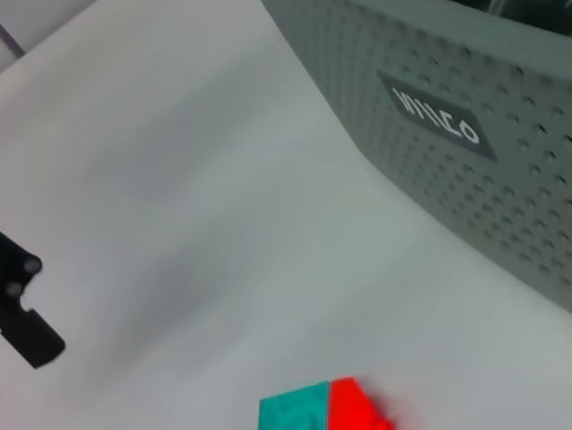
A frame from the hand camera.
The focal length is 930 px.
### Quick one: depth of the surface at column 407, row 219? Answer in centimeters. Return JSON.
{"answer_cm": 41.7}

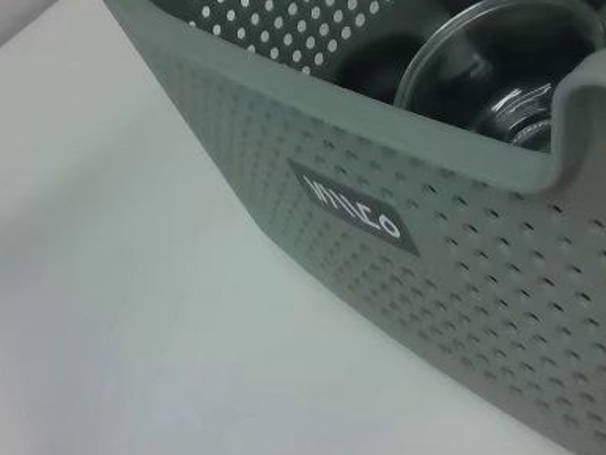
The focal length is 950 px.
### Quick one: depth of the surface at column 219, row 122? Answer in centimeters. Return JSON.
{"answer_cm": 34.4}

